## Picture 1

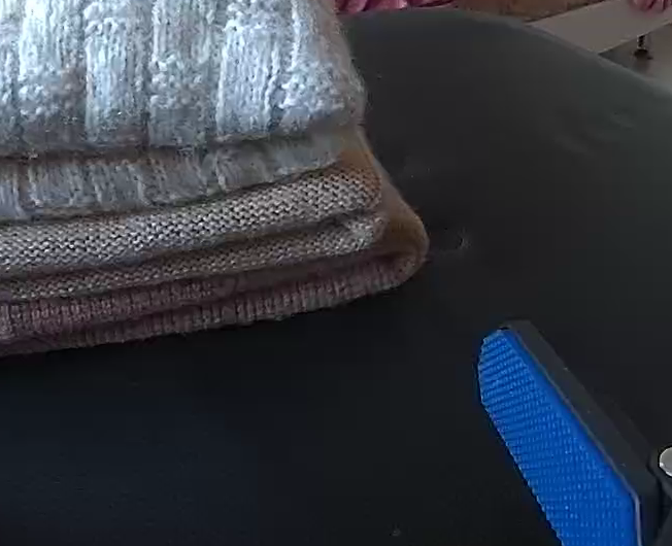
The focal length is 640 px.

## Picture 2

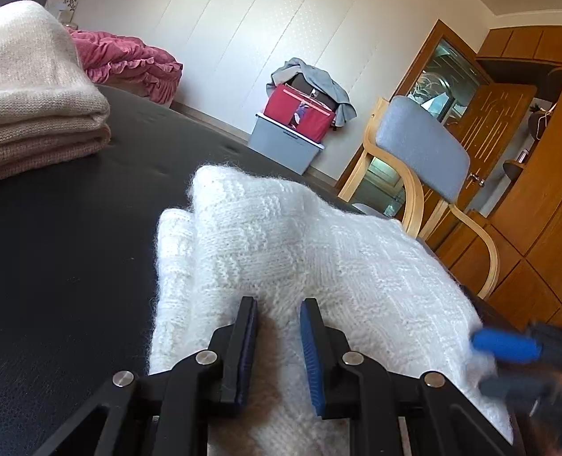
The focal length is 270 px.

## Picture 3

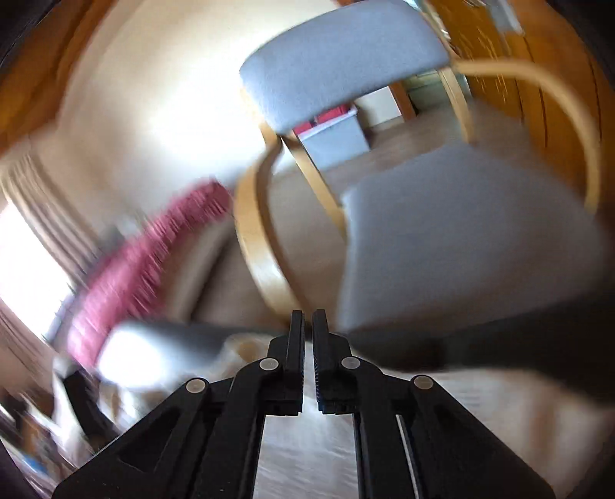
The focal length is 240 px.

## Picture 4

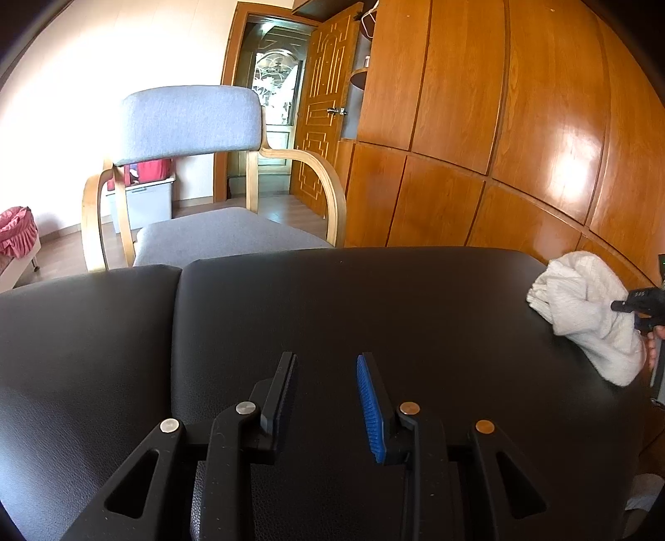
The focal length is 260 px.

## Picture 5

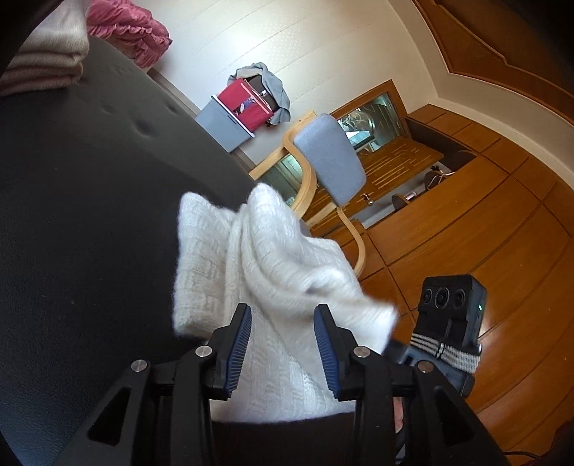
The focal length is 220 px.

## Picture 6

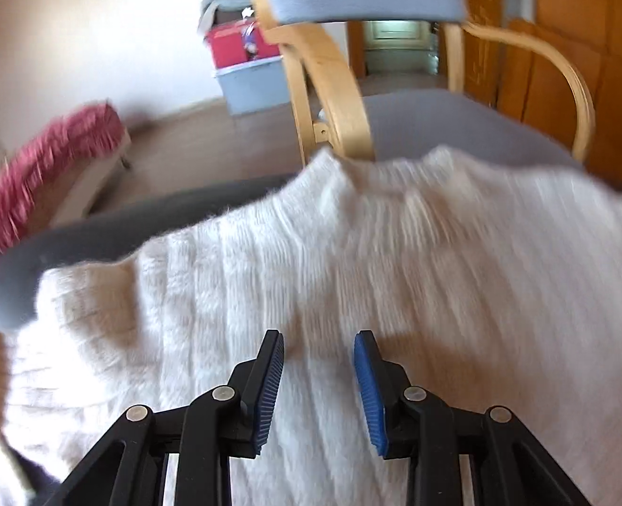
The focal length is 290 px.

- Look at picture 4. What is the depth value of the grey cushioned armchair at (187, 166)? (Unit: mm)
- 1813 millimetres.
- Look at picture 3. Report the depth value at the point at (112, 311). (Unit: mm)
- 833 millimetres.
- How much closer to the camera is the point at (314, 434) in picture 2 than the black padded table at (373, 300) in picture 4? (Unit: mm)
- 200 millimetres.
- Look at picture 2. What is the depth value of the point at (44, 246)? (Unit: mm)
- 120 millimetres.
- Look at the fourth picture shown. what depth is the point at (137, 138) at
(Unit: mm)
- 435 millimetres.
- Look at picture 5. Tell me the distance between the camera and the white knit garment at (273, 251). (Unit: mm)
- 169 millimetres.
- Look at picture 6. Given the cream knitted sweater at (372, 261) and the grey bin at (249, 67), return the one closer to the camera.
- The cream knitted sweater.
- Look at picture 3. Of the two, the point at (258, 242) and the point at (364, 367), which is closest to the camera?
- The point at (364, 367).
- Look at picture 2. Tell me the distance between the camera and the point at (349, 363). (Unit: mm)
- 73 millimetres.
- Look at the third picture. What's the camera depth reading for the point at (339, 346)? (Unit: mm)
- 92 millimetres.
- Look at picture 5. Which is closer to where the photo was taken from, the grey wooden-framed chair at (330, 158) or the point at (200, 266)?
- The point at (200, 266).
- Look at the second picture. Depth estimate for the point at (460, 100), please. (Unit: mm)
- 2279 millimetres.
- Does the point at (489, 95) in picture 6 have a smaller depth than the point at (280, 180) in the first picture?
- No.
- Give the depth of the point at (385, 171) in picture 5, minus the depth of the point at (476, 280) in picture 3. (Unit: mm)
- 2052 millimetres.
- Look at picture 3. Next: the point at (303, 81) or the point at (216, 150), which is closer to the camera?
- The point at (303, 81).
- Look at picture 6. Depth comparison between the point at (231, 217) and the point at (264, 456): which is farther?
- The point at (231, 217).
